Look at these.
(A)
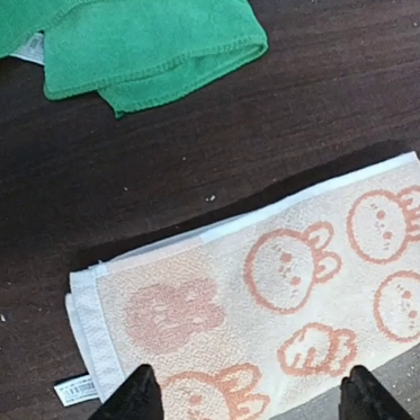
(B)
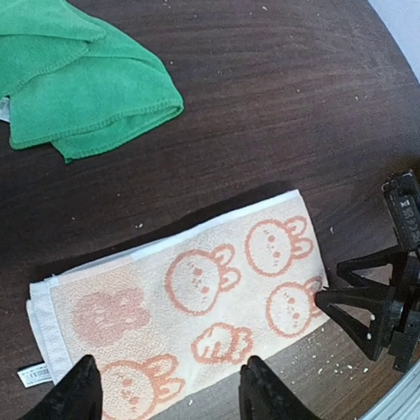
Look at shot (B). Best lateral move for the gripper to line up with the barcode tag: left.
